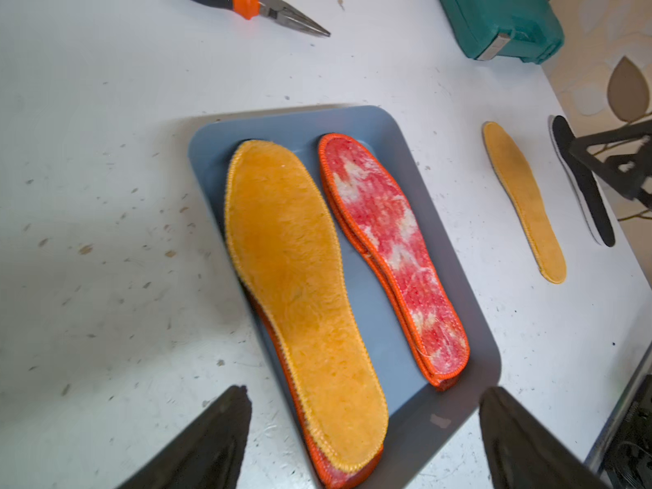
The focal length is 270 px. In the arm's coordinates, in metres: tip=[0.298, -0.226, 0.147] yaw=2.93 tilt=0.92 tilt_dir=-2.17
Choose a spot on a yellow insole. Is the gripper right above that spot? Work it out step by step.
Yellow insole: at (282, 239)
Spot straight below the gripper: (296, 378)
Offset right in the picture ≈ -0.020 m
Offset up in the picture ≈ 0.088 m
Picture right, in the arm's axes = (cos(yaw), sin(yaw)) = (cos(2.93), sin(2.93)) = (-0.978, 0.210)
Picture up, in the arm's axes = (-sin(yaw), cos(yaw)) = (-0.210, -0.978)
Move = offset right * picture right + offset up * picture up = -0.020 * (-0.978, 0.210) + 0.088 * (-0.210, -0.978) = (0.001, -0.090) m
Target = tip + move = (0.298, -0.226) + (0.001, -0.090) = (0.299, -0.316) m
Length of the move = sqrt(0.001^2 + (-0.090)^2) = 0.090 m
Lined up (within 0.02 m)? 0.090 >= 0.02, so no
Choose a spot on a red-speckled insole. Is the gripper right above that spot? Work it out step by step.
Red-speckled insole: at (366, 198)
Spot straight below the gripper: (296, 378)
Offset right in the picture ≈ 0.052 m
Offset up in the picture ≈ 0.140 m
Picture right, in the arm's axes = (cos(yaw), sin(yaw)) = (cos(2.93), sin(2.93)) = (-0.978, 0.210)
Picture up, in the arm's axes = (-sin(yaw), cos(yaw)) = (-0.210, -0.978)
Move = offset right * picture right + offset up * picture up = 0.052 * (-0.978, 0.210) + 0.140 * (-0.210, -0.978) = (-0.080, -0.126) m
Target = tip + move = (0.298, -0.226) + (-0.080, -0.126) = (0.218, -0.352) m
Length of the move = sqrt((-0.080)^2 + (-0.126)^2) = 0.149 m
Lined up (within 0.02 m)? 0.149 >= 0.02, so no
